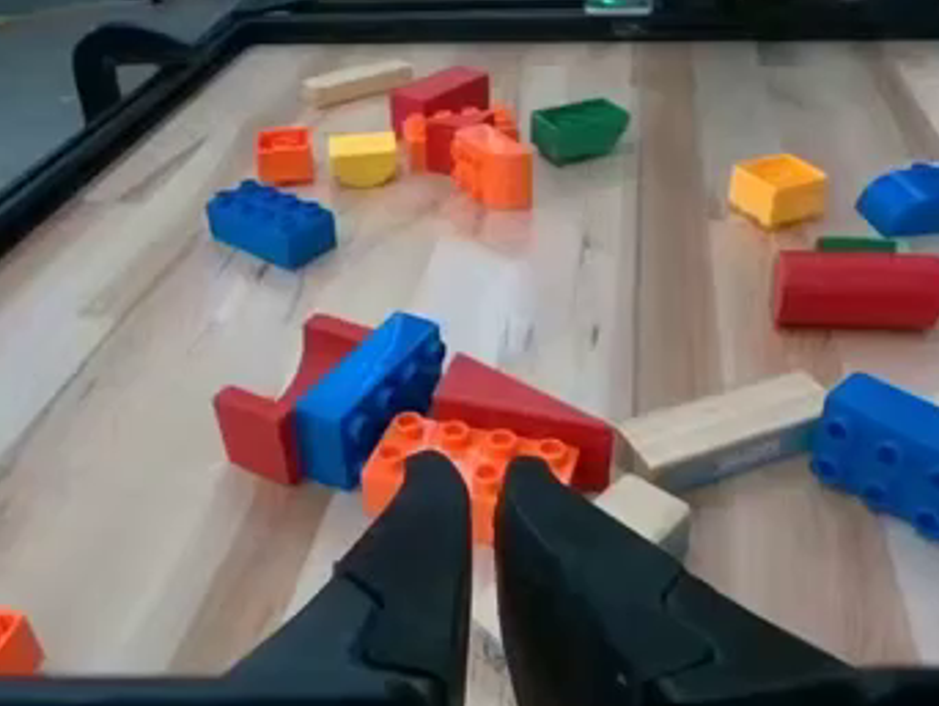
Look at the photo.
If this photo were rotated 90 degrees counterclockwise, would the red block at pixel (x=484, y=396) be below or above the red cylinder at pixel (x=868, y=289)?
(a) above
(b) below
(b)
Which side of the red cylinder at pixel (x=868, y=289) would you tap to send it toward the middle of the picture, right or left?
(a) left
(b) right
(b)
